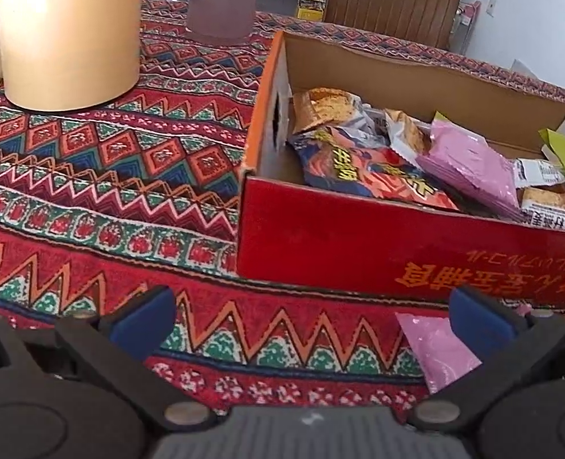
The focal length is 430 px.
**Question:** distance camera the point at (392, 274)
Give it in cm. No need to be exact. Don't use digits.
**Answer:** Twenty-two centimetres.

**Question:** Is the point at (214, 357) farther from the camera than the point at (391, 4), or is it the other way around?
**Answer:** The point at (391, 4).

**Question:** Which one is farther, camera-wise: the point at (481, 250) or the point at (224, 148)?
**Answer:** The point at (224, 148).

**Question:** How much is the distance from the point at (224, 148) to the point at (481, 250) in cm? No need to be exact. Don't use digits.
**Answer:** Twenty centimetres.

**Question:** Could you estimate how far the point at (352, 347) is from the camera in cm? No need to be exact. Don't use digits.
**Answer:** Twenty-one centimetres.

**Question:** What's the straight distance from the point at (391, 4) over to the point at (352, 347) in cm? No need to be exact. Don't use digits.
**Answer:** One hundred sixteen centimetres.

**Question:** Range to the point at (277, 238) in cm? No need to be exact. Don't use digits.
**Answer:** Twenty-one centimetres.

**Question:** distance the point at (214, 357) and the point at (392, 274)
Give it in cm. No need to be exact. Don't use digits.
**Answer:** Ten centimetres.

